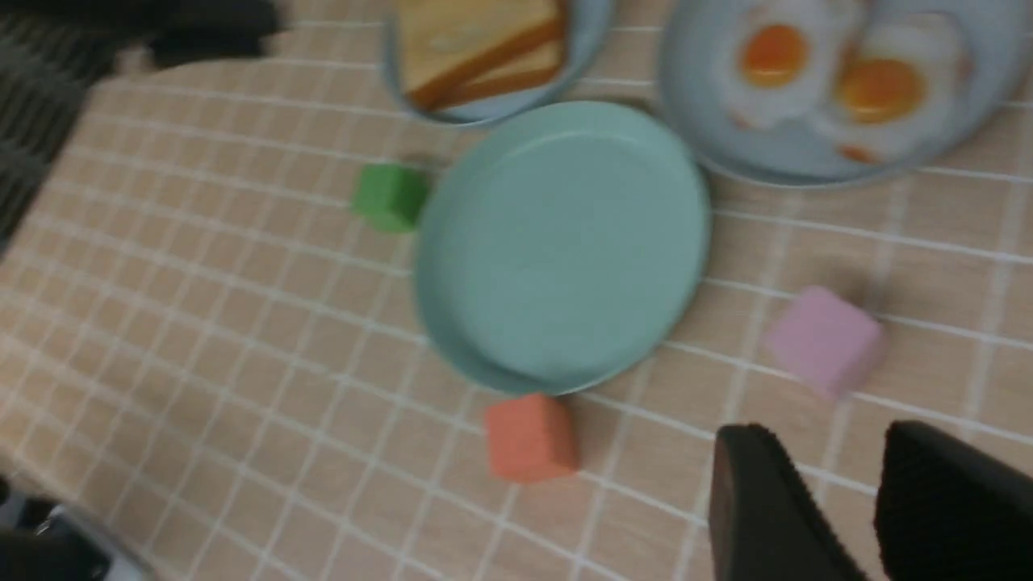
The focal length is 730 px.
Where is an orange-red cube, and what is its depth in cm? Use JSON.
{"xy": [533, 449], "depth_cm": 36.0}
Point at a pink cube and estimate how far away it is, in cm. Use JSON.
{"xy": [826, 340], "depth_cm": 31.7}
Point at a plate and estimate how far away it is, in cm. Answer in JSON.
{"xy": [565, 223], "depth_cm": 44.0}
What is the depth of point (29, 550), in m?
0.471
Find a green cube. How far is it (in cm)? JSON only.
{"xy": [389, 200], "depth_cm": 46.9}
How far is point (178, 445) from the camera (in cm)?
52.0
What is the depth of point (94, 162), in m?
0.719
